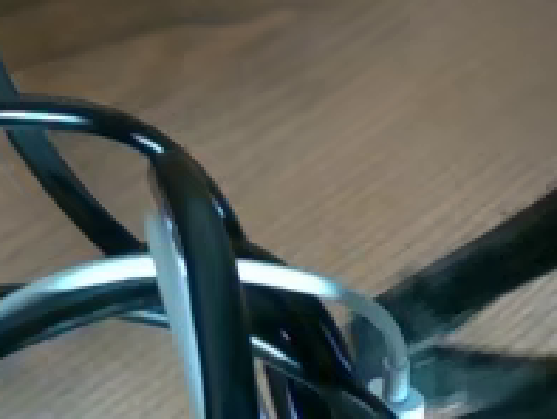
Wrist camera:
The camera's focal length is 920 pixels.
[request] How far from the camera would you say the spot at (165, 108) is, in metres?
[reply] 0.259 metres
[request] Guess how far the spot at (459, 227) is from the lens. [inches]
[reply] 12.7 inches
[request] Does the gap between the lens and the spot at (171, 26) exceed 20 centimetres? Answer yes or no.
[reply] yes
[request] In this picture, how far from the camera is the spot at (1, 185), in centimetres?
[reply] 23.2 centimetres
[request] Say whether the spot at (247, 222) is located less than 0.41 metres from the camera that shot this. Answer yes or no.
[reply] yes
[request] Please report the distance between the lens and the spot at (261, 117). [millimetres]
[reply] 277 millimetres
